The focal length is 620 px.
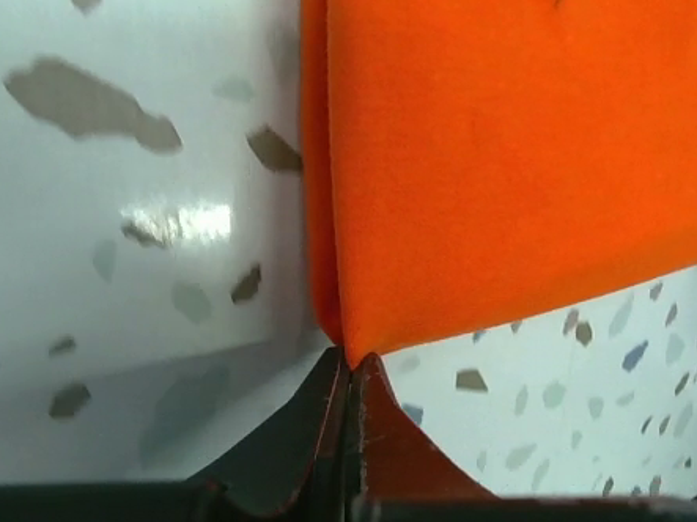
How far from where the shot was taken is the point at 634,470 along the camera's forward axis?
296mm

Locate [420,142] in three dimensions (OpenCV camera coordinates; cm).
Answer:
(1.7, -2.8, 14.6)

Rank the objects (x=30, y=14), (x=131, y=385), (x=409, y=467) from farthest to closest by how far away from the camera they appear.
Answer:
(x=131, y=385) > (x=30, y=14) > (x=409, y=467)

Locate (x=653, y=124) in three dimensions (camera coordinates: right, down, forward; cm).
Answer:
(9.9, -4.4, 19.2)

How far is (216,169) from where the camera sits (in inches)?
5.22

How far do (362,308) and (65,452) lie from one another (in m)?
0.070

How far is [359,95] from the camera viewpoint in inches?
5.41

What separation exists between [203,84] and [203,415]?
0.076 metres

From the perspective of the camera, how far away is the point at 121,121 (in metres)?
0.119

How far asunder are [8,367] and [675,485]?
34.6cm

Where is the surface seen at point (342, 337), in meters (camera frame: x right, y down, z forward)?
(-0.001, 0.019, 0.155)

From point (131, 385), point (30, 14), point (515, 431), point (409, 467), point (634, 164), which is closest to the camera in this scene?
point (409, 467)

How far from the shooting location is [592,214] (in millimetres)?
182

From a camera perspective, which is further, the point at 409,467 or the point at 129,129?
the point at 129,129

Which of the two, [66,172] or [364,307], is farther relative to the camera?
[364,307]

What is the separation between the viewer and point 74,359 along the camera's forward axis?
4.98 inches

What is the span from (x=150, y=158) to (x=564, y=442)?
20.3 centimetres

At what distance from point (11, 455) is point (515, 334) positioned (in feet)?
0.494

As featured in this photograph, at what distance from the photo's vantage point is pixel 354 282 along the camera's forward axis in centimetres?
14.3

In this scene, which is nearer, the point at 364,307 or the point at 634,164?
the point at 364,307

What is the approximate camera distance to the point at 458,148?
15.1 cm

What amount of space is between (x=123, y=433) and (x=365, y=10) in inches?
4.21

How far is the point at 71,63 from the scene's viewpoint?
11.2 centimetres
